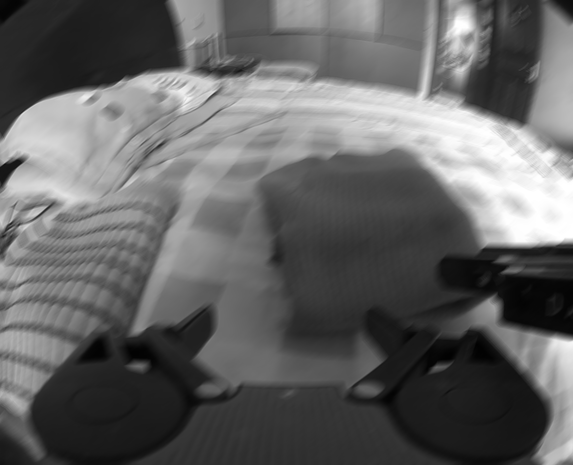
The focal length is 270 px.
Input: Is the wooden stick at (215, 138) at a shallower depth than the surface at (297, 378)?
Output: nope
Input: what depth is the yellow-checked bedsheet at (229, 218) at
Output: It's roughly 28.1cm from the lens.
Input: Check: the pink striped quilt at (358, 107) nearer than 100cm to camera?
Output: yep
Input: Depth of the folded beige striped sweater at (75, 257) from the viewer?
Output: Somewhere near 19.3cm.
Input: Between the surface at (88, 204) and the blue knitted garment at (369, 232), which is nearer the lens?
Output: The blue knitted garment at (369, 232) sits closer.
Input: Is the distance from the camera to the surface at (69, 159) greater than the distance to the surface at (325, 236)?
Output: yep
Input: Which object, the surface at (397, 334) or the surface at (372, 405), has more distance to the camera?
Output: Probably the surface at (397, 334).
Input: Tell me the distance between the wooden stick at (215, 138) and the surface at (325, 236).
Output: They're about 41.4cm apart.
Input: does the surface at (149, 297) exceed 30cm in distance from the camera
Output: nope
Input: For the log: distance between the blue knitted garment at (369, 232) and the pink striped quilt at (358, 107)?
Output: Just about 66.1cm.
